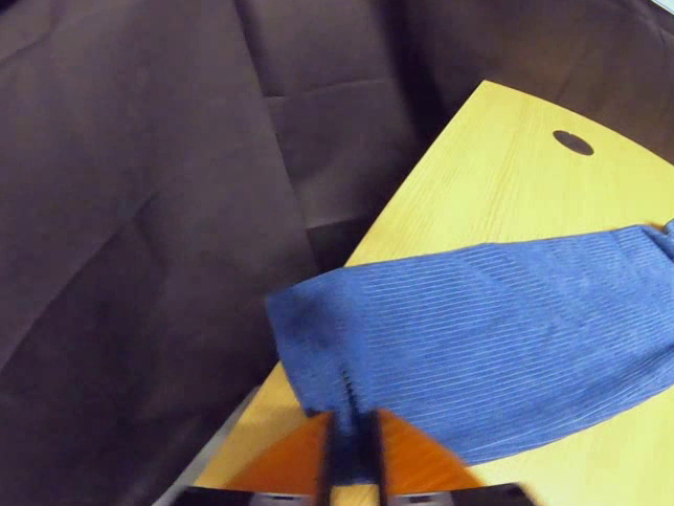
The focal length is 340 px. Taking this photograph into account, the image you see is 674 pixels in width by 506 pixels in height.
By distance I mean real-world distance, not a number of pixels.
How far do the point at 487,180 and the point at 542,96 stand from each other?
0.271m

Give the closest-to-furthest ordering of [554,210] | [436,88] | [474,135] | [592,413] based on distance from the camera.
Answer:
[592,413]
[554,210]
[474,135]
[436,88]

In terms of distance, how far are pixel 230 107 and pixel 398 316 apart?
1.427 feet

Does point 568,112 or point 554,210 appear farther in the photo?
point 568,112

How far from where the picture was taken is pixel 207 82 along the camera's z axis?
385 mm

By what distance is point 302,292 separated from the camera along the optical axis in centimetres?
19.8

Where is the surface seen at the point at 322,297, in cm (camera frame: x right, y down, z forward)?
(-0.8, 2.9, 19.4)

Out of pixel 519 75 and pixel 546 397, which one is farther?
pixel 519 75

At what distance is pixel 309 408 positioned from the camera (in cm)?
14.9

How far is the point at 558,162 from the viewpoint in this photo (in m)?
0.288

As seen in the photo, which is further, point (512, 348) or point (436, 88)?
point (436, 88)

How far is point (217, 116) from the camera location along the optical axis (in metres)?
0.432

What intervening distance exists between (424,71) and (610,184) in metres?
0.334

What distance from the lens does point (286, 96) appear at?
48.5cm

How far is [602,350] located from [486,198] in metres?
0.160

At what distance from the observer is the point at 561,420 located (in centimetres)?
12.8

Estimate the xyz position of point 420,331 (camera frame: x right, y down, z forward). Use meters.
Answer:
(0.047, 0.049, 0.178)

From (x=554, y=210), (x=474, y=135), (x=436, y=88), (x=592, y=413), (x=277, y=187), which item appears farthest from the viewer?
(x=277, y=187)

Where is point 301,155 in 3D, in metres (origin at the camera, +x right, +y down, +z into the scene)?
(-0.065, -0.207, 0.598)

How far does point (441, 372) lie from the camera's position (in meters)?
0.161

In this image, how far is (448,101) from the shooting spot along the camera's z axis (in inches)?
18.63

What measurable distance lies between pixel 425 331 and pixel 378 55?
0.484 meters

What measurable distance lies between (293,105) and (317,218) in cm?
30.0
